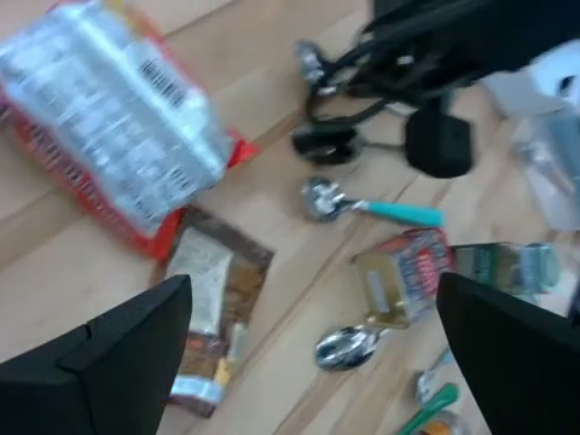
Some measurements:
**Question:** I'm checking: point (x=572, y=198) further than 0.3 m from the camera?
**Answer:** yes

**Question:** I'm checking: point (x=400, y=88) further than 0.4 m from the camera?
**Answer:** no

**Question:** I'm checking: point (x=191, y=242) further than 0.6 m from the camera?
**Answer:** no

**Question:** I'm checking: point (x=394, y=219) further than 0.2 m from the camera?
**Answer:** yes

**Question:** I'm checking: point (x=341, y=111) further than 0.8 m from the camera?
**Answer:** no

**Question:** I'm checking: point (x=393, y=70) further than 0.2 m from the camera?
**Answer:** yes

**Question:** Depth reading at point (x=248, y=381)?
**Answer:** Point (x=248, y=381) has a depth from the camera of 0.274 m.

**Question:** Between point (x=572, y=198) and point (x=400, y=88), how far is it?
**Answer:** Straight-line distance, point (x=400, y=88) to point (x=572, y=198): 0.531 m.

